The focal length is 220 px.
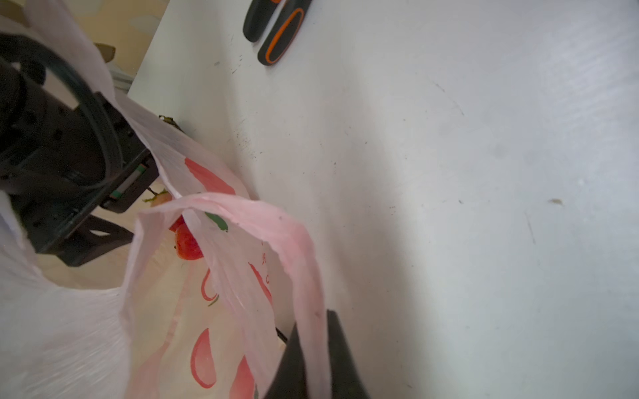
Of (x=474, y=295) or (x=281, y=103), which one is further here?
(x=281, y=103)

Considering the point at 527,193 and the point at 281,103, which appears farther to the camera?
the point at 281,103

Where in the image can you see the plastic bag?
[220, 276]

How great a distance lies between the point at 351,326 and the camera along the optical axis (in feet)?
0.658

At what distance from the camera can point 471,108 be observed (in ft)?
0.453

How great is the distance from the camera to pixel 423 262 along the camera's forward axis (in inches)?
6.31

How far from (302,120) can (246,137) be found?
0.092 m

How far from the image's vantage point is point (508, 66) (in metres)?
0.127

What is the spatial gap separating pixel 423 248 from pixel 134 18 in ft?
2.144

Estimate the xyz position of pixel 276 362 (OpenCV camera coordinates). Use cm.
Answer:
(-4.5, 15.9, 23.0)

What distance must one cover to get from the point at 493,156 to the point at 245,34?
0.829 feet

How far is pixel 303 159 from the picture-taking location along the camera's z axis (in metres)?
0.221

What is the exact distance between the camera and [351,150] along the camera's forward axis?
0.189 metres

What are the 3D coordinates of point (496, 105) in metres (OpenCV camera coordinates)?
(0.104, -0.051, 0.131)

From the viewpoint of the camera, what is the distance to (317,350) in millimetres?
73

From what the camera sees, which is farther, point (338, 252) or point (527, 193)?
point (338, 252)

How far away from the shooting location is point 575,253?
0.115 meters
